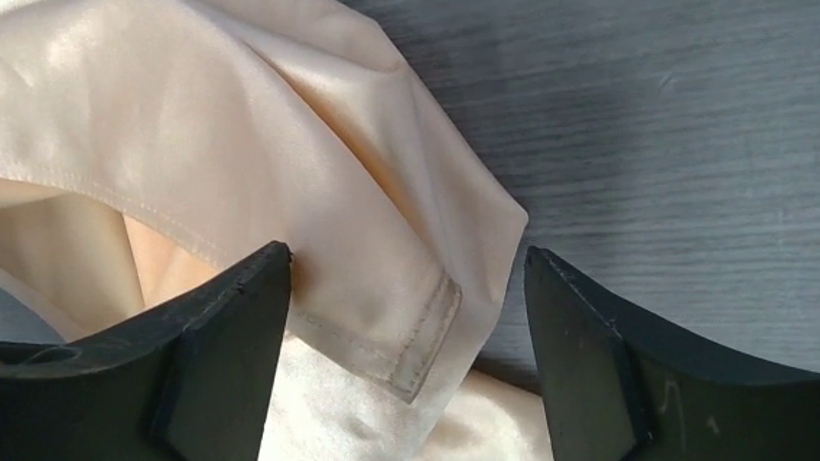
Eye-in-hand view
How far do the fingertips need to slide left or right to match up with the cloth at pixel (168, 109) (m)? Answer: left 0.074 m
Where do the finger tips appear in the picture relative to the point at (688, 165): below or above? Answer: below
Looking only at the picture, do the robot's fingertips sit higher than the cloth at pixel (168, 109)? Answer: no
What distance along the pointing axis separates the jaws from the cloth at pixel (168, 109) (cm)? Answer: 5.1 cm
